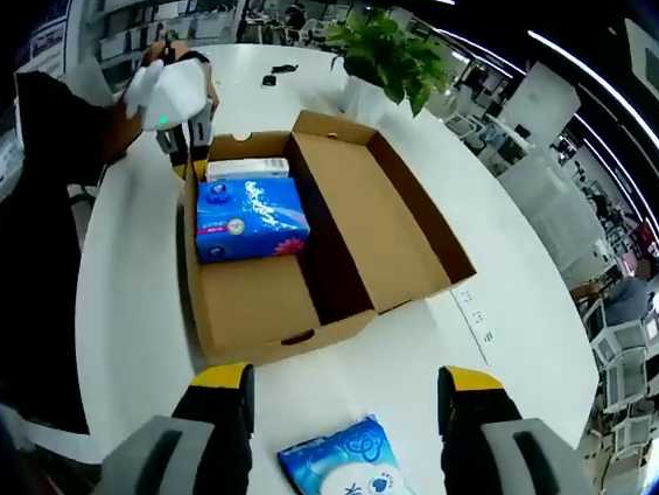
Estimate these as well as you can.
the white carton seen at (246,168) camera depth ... 0.304 m.
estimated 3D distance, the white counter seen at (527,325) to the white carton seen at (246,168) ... 0.615 m.
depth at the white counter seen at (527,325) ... 0.387 m.
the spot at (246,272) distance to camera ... 0.293 m.
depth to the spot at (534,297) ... 0.452 m.
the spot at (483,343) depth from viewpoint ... 0.330 m.
